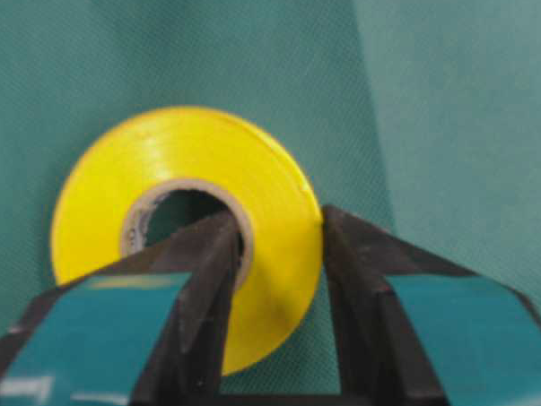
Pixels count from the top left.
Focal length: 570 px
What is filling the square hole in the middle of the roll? The hole is round and empty.
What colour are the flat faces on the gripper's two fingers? They are teal.
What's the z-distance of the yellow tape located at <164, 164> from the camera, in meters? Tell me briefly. About 0.144m from the camera.
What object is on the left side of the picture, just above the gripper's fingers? A roll of tape
